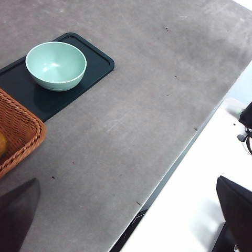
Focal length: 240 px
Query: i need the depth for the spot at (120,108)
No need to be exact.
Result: 53cm
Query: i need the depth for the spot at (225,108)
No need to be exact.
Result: 58cm
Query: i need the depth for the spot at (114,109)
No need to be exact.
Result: 53cm
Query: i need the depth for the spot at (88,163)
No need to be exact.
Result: 45cm
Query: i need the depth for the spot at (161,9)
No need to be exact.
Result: 77cm
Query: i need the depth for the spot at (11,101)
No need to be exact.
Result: 42cm
